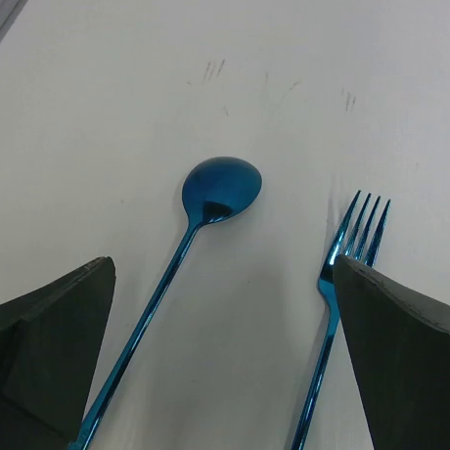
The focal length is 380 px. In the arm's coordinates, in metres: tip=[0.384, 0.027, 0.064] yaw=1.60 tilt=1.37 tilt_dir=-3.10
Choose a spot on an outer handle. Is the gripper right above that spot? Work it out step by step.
Outer handle: at (91, 422)
Where the gripper would land: (224, 303)
Gap right in the picture ~ -0.061 m
Gap up in the picture ~ -0.055 m
Picture right, in the arm's axes = (cos(yaw), sin(yaw)) = (cos(1.60), sin(1.60)) = (-0.029, 1.000)
Picture up, in the arm's axes = (-sin(yaw), cos(yaw)) = (-1.000, -0.029)
Move = gap right * picture right + gap up * picture up = -0.061 * (-0.029, 1.000) + (-0.055) * (-1.000, -0.029) = (0.057, -0.059) m
New position = tip + move = (0.384, 0.027) + (0.057, -0.059) = (0.441, -0.032) m
Length of the move = sqrt(0.057**2 + (-0.059)**2) = 0.082 m
Lined up (within 0.02 m)? 0.082 >= 0.02, so no
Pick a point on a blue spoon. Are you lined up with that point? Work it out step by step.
Blue spoon: at (221, 187)
Where the gripper would land: (224, 303)
Gap right in the picture ~ -0.002 m
Gap up in the picture ~ 0.065 m
Picture right, in the arm's axes = (cos(yaw), sin(yaw)) = (cos(1.60), sin(1.60)) = (-0.029, 1.000)
Picture up, in the arm's axes = (-sin(yaw), cos(yaw)) = (-1.000, -0.029)
Move = gap right * picture right + gap up * picture up = -0.002 * (-0.029, 1.000) + 0.065 * (-1.000, -0.029) = (-0.065, -0.004) m
New position = tip + move = (0.384, 0.027) + (-0.065, -0.004) = (0.319, 0.023) m
Length of the move = sqrt((-0.065)**2 + (-0.004)**2) = 0.065 m
Lined up (within 0.02 m)? 0.065 >= 0.02, so no
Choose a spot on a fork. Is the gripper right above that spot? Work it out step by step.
Fork: at (306, 420)
Where the gripper would land: (224, 303)
Gap right in the picture ~ 0.036 m
Gap up in the picture ~ -0.053 m
Picture right, in the arm's axes = (cos(yaw), sin(yaw)) = (cos(1.60), sin(1.60)) = (-0.029, 1.000)
Picture up, in the arm's axes = (-sin(yaw), cos(yaw)) = (-1.000, -0.029)
Move = gap right * picture right + gap up * picture up = 0.036 * (-0.029, 1.000) + (-0.053) * (-1.000, -0.029) = (0.052, 0.038) m
New position = tip + move = (0.384, 0.027) + (0.052, 0.038) = (0.436, 0.065) m
Length of the move = sqrt(0.052**2 + 0.038**2) = 0.064 m
Lined up (within 0.02 m)? 0.064 >= 0.02, so no
